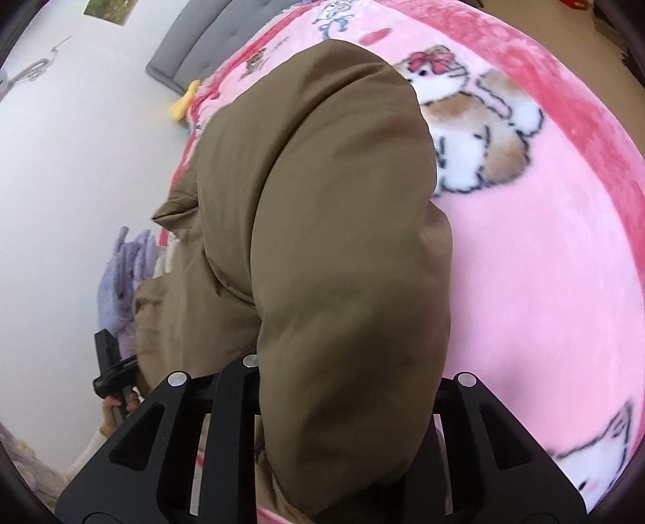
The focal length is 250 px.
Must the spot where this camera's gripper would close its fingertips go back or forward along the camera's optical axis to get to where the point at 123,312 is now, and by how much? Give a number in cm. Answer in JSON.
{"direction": "forward", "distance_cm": 34.0}

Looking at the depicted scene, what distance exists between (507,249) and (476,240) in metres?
0.028

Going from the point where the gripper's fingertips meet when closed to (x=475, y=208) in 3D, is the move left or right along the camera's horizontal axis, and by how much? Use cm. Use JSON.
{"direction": "right", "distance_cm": 13.4}

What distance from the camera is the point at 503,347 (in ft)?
0.446

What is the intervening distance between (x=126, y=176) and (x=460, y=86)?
1.461 metres

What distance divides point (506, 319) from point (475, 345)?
0.031 meters

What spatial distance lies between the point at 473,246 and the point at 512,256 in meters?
0.036

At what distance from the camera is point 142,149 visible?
3.564ft

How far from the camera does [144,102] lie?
113.2 cm

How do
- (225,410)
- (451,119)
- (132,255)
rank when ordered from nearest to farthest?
(225,410), (451,119), (132,255)

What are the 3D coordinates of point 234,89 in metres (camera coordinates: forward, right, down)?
(0.918, -0.399, -0.787)

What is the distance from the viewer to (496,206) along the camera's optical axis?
0.166 metres

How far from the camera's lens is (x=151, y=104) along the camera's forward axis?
3.845 ft

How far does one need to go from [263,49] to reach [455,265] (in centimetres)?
129.8

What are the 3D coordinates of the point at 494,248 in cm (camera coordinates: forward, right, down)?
(16.1, 14.0, -0.6)

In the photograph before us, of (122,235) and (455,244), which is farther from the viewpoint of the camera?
(122,235)

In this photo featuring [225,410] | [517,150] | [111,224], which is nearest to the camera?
[225,410]

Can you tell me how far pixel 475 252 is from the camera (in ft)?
0.561

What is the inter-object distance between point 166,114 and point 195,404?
74.06 inches

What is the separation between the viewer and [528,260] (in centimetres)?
13.8

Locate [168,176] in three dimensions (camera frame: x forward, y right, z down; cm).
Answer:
(120.3, -88.0, -46.8)

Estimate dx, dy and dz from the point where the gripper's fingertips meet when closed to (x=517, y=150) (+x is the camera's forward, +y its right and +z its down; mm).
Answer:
(27, 182, -134)

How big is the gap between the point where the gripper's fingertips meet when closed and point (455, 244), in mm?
134

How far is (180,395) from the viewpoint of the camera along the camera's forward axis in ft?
0.193

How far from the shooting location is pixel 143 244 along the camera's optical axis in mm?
589

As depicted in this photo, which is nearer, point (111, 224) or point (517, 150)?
point (517, 150)

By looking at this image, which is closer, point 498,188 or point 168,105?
point 498,188
